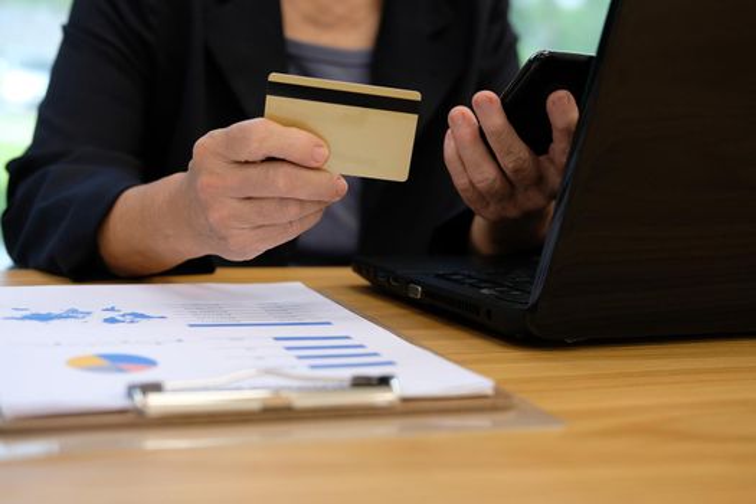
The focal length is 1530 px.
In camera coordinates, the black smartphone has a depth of 93.6 cm.
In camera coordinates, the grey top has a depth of 128.0 cm.
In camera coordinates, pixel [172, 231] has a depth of 95.6 cm.
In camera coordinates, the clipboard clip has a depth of 66.5 cm.
